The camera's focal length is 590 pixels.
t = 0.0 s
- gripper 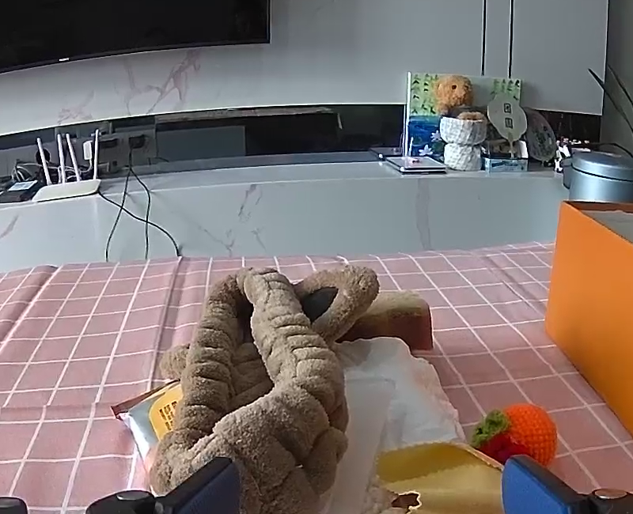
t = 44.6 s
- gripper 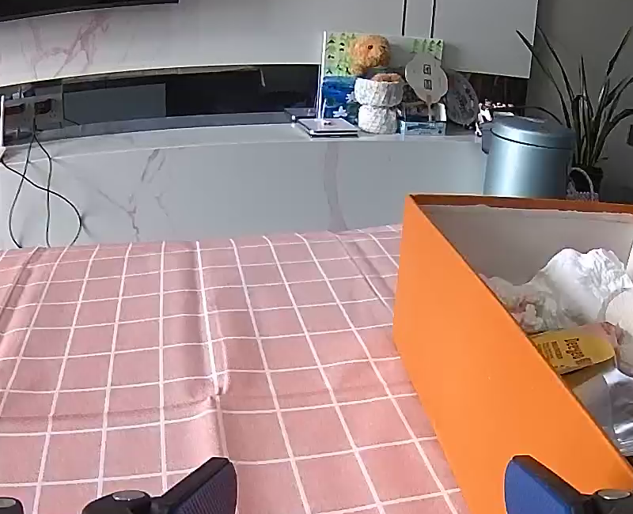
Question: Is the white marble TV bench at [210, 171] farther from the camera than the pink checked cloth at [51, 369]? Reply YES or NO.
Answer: YES

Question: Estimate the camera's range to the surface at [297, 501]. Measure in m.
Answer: 0.30 meters

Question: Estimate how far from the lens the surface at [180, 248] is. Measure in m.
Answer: 0.62 meters

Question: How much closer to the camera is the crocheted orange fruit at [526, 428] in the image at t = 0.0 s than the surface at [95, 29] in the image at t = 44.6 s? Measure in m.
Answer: 1.27 meters

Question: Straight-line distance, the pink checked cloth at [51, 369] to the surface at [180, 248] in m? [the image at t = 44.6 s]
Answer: 0.24 meters

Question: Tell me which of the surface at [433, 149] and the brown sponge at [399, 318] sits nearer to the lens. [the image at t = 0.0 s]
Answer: the brown sponge at [399, 318]

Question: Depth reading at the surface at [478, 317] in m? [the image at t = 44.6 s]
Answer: 0.28 meters

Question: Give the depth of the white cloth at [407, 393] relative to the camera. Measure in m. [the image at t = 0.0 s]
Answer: 0.32 meters

